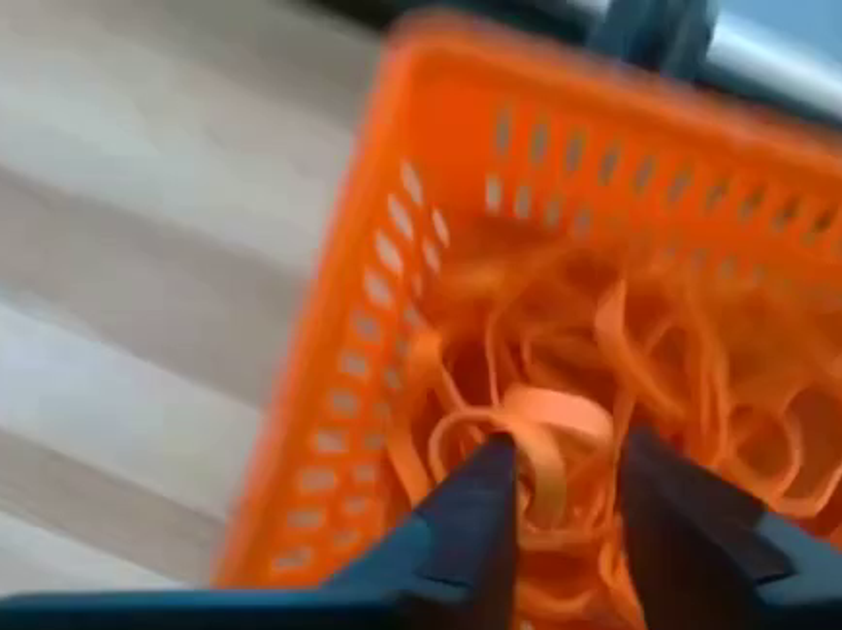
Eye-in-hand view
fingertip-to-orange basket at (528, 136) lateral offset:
0.8 cm left
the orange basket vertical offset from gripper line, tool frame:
5.2 cm up
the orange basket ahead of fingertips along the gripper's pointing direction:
2.9 cm
